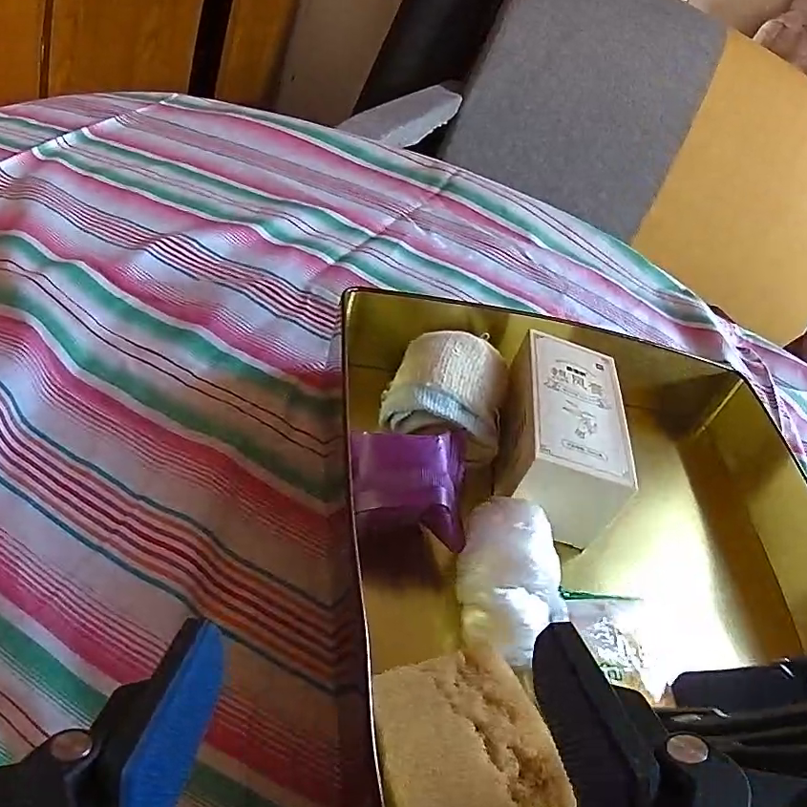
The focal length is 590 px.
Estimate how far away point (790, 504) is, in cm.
28.6
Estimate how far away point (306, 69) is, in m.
1.153
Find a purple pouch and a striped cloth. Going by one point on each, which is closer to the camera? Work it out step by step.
Purple pouch: at (404, 478), depth ≈ 22.2 cm
Striped cloth: at (53, 331), depth ≈ 26.9 cm
Depths: 22.2 < 26.9
Closer: purple pouch
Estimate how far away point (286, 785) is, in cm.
17.3
